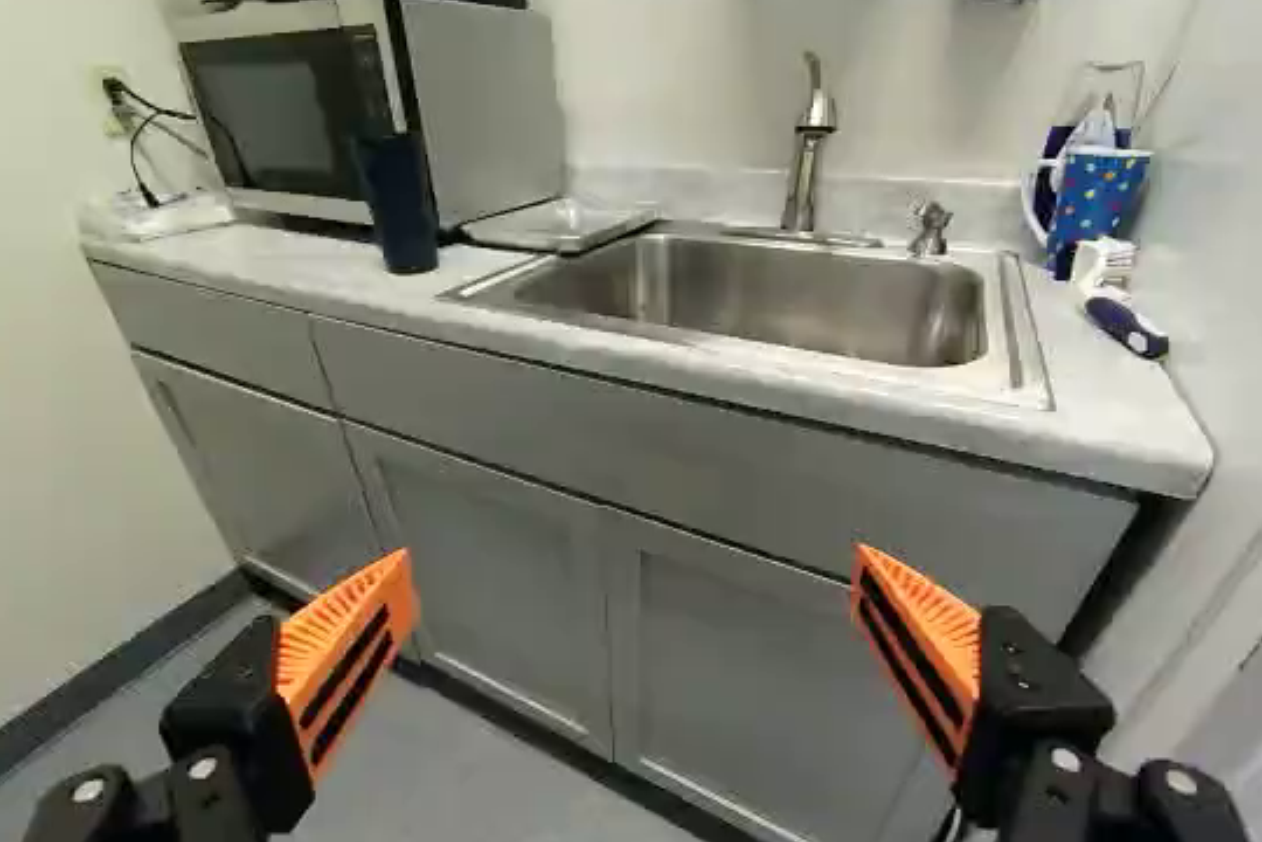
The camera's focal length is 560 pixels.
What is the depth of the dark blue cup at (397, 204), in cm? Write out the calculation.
Actual size ≈ 7.4 cm
Endpoints: (372, 210), (429, 198)
Size in the image = √((429 − 372)² + (210 − 198)²) = 58 px
Distance from the camera = focal length × actual size ÷ size in the image = 560 × 7.4 ÷ 58 = 71.4 cm
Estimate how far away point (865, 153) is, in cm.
90.0
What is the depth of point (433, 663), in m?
1.089
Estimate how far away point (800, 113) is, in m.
0.915
